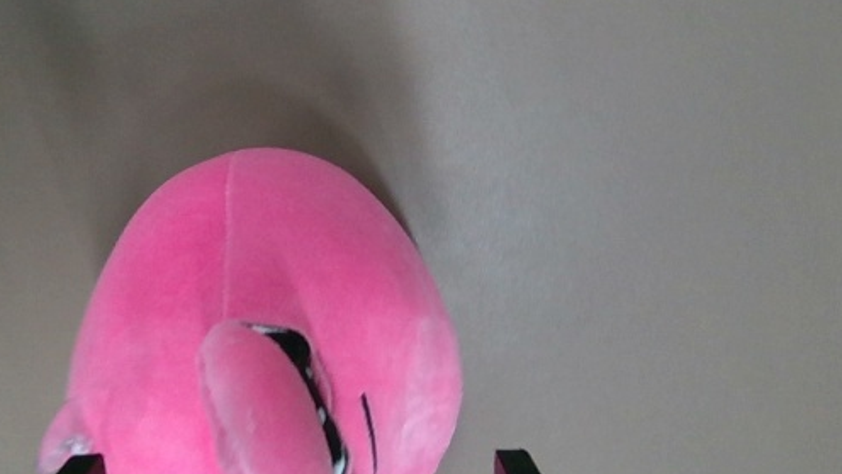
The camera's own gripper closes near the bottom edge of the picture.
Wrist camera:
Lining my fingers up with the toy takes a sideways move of 0.010 m left.
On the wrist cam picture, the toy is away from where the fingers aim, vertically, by 0.018 m up.
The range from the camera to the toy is 0.164 m.
